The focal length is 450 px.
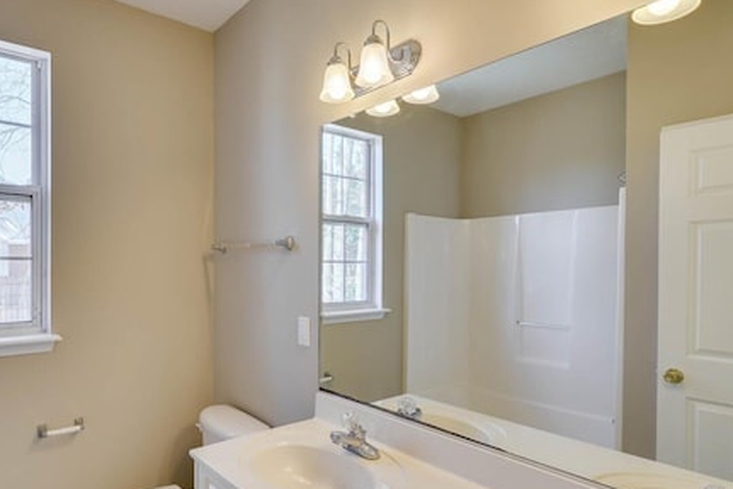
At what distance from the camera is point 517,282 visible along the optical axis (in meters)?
1.27

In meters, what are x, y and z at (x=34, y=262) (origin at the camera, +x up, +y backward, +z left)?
(-0.08, -1.78, 1.44)

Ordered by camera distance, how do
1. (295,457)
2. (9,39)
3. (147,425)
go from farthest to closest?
(147,425), (9,39), (295,457)

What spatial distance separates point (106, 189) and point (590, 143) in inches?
74.6

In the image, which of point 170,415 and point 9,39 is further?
point 170,415

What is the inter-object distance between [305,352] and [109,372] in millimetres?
978

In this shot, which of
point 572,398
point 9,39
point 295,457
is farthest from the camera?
point 9,39

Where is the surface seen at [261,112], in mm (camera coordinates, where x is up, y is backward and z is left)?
(594, -2053, 492)

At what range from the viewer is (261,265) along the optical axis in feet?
6.67

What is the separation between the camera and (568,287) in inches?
46.6

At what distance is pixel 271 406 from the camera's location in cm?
193

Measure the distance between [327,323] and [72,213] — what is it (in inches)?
48.8

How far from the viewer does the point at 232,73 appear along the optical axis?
225 cm

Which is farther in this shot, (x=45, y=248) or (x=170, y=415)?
(x=170, y=415)

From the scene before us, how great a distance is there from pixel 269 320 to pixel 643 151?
146 cm

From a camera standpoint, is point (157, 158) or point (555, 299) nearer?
point (555, 299)

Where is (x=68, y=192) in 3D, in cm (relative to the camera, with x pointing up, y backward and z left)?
(23, -185, 132)

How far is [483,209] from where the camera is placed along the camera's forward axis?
134 centimetres

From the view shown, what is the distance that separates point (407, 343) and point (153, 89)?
1737 mm

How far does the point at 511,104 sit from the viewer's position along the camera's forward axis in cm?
131

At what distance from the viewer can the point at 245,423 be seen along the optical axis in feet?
6.32

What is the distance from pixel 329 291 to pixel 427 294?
42 cm

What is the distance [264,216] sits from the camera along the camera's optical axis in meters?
2.02
